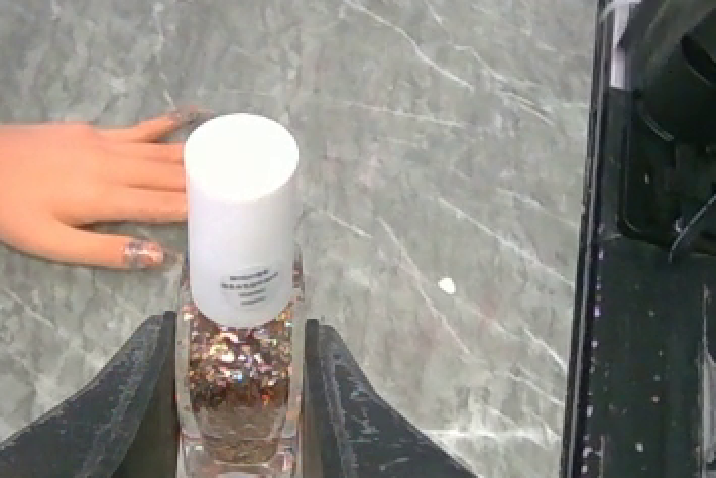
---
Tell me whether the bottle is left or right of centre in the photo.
left
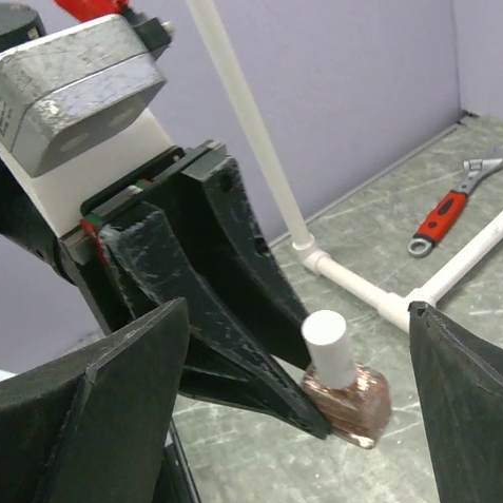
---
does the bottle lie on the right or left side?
right
